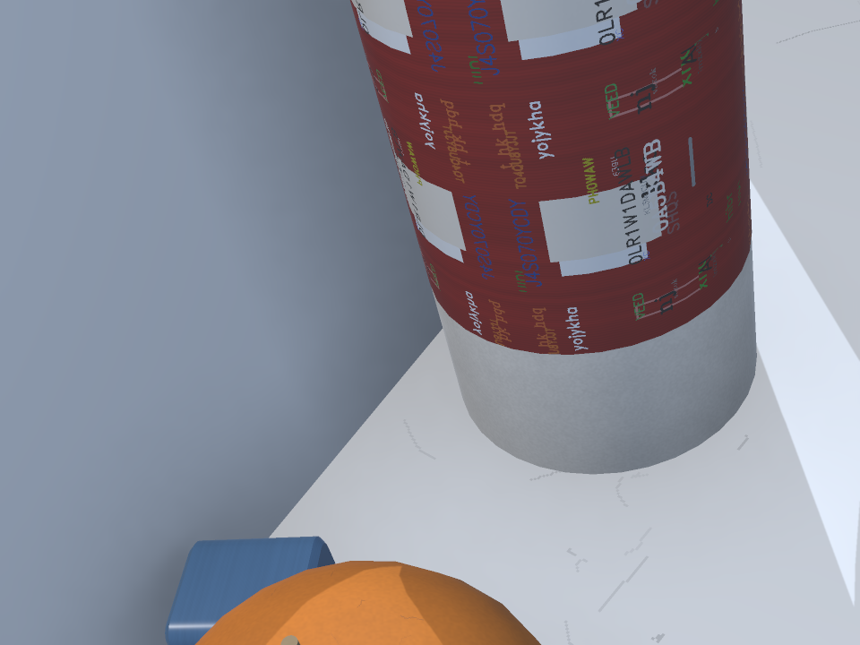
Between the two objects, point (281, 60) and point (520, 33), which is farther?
point (281, 60)

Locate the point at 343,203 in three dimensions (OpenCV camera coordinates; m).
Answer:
(-0.020, -0.028, 0.281)

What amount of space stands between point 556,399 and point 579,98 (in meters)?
0.079

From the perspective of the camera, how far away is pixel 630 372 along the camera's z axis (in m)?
0.259

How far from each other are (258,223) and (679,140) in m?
0.091

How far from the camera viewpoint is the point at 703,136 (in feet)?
0.754

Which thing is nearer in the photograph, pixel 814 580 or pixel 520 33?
pixel 520 33

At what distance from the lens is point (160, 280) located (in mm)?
239

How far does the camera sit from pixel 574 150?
0.220m

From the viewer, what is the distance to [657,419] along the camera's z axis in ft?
0.887

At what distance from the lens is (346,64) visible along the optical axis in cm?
26.9

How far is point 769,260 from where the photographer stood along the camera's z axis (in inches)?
12.73

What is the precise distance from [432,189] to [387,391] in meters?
0.088

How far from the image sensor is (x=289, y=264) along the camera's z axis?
270 mm

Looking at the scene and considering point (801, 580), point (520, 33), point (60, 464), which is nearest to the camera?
point (520, 33)

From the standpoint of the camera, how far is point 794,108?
371 mm

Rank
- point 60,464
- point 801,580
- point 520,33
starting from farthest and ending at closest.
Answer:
point 801,580, point 60,464, point 520,33

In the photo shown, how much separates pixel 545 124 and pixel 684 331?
0.065 meters

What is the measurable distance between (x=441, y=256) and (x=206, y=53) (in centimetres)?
6.4

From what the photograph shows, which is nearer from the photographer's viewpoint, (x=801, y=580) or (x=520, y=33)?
(x=520, y=33)

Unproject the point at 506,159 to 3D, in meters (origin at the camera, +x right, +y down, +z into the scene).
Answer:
(0.014, -0.031, 0.224)

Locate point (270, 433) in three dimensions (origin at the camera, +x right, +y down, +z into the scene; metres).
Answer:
(-0.037, 0.026, 0.280)
